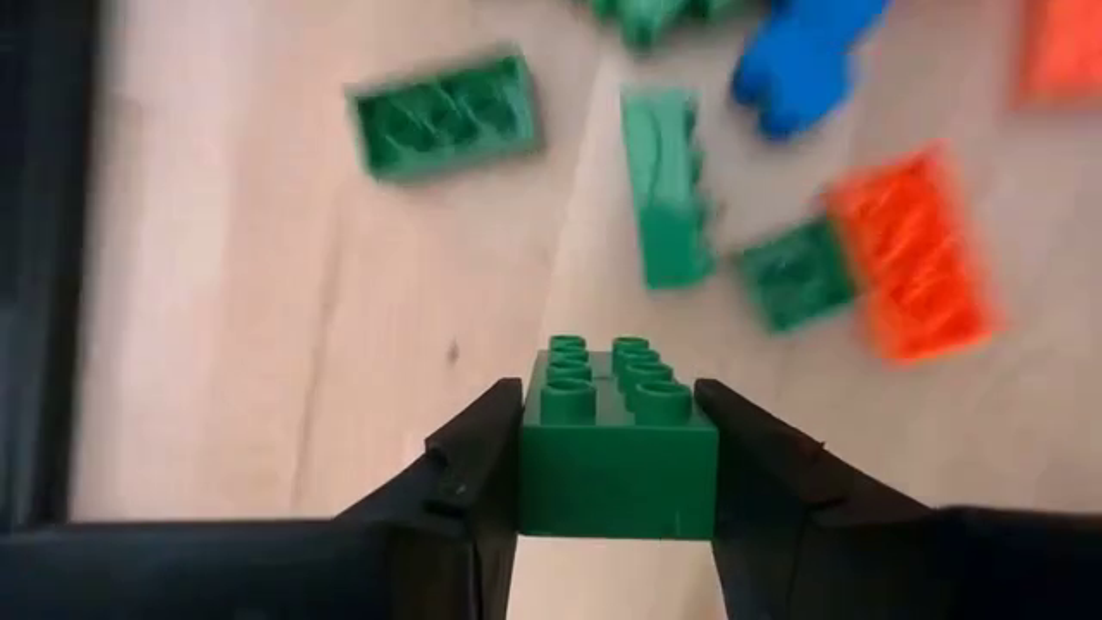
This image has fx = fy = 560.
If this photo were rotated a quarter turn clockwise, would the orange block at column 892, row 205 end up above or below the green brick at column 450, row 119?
below

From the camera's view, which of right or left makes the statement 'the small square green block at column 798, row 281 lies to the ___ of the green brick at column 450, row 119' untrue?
left

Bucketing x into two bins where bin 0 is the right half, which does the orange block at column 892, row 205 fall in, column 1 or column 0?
column 0

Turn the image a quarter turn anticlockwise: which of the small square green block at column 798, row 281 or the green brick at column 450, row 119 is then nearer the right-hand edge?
the small square green block

